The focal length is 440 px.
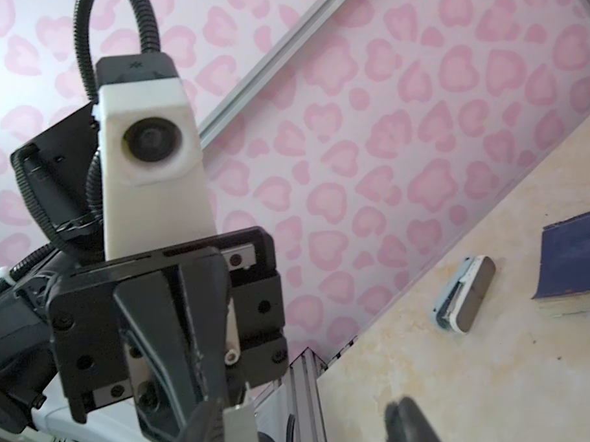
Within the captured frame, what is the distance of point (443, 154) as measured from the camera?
0.741 meters

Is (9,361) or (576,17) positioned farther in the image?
(576,17)

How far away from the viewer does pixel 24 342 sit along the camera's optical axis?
1.227ft

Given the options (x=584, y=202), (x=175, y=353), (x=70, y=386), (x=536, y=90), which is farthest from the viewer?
(x=536, y=90)

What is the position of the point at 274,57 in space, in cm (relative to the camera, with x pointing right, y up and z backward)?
(-3.0, 23.4, -64.5)

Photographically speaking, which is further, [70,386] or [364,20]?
[364,20]

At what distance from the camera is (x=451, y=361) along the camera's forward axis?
542mm

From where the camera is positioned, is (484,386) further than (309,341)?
No

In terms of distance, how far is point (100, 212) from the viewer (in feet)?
0.788

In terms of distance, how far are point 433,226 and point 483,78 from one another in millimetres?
252

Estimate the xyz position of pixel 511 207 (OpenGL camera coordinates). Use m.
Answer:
(0.323, 0.021, -0.644)

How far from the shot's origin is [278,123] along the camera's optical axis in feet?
2.334

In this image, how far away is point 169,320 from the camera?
0.168 metres

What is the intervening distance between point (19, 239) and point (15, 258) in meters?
0.033

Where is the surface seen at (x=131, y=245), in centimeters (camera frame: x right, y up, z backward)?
(-7.5, -1.0, -20.3)

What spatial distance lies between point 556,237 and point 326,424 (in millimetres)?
385

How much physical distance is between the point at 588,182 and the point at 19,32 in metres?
0.835

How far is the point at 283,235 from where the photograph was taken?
0.769 m

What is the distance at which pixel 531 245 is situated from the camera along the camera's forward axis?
562 millimetres

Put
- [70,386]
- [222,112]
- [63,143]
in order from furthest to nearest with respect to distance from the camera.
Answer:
[222,112] → [63,143] → [70,386]

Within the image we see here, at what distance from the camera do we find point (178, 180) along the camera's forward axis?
189 mm

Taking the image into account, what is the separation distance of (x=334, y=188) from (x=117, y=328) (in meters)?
0.584

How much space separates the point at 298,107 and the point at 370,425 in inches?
17.48
